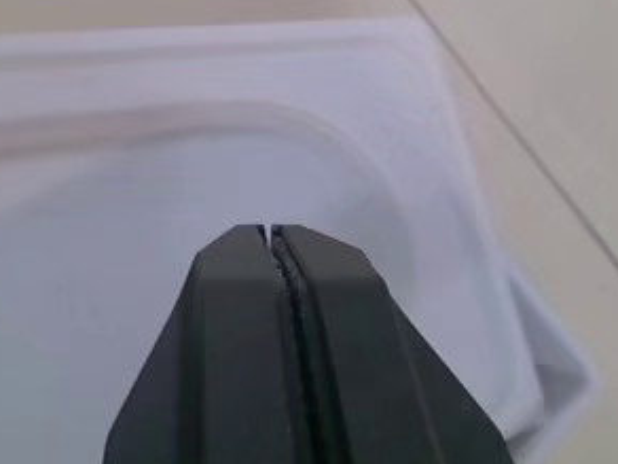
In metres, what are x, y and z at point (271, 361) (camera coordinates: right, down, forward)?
(-0.003, 0.010, 0.068)

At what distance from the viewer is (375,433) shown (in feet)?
0.207

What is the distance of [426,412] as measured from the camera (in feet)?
0.222

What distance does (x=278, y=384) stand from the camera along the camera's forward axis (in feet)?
0.218

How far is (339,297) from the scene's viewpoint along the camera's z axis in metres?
0.075

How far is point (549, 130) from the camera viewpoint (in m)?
0.235

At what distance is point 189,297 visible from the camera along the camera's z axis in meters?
0.075

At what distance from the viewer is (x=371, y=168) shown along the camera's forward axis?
0.528ft

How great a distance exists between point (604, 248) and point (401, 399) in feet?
0.567

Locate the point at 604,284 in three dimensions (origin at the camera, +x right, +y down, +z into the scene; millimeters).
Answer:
(73, 13, 220)

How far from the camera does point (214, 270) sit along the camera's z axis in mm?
79

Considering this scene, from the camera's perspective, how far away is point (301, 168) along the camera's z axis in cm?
15.2

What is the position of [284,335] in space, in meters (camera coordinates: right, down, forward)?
(-0.002, 0.009, 0.073)

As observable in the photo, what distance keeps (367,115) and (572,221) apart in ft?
0.256

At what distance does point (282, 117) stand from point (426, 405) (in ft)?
0.315
